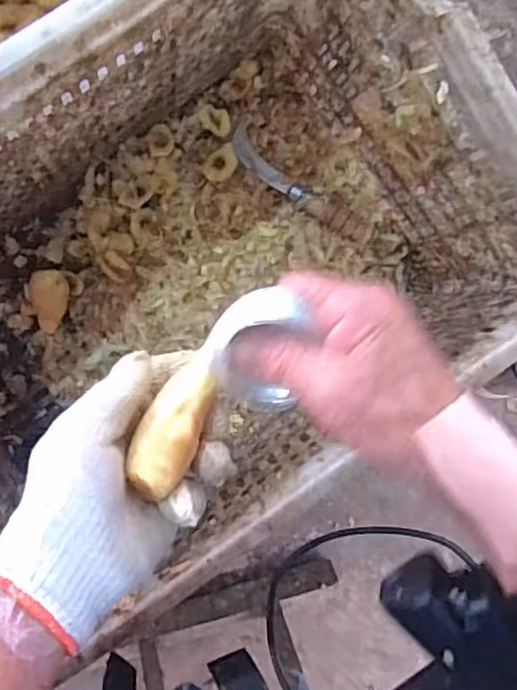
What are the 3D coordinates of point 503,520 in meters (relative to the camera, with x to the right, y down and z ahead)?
(0.098, 0.071, 0.272)

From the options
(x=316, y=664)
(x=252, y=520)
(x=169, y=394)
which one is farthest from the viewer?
(x=316, y=664)

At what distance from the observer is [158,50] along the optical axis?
1.561 feet

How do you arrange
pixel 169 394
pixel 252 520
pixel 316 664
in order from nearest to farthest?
pixel 169 394 → pixel 252 520 → pixel 316 664

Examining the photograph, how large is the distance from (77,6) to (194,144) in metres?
0.29

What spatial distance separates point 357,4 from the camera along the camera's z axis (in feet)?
1.59

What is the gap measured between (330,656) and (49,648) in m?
0.55

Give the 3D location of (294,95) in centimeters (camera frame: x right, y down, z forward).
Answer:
(3.5, -27.1, 67.0)

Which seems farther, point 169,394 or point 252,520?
point 252,520

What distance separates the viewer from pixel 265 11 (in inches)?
22.14

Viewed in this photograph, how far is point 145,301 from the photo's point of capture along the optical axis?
0.63 metres

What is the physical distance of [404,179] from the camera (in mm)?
606

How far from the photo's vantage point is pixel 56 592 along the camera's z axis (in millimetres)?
278

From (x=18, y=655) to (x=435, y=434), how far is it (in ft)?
0.66

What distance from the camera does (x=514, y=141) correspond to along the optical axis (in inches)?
17.99

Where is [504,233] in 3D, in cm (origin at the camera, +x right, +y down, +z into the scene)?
(19.6, -9.2, 53.0)

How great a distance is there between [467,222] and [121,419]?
385 mm

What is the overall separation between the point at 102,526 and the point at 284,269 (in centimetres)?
41.5

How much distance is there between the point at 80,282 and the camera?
2.142 feet

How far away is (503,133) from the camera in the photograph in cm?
45.9

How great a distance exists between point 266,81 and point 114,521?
52.9cm
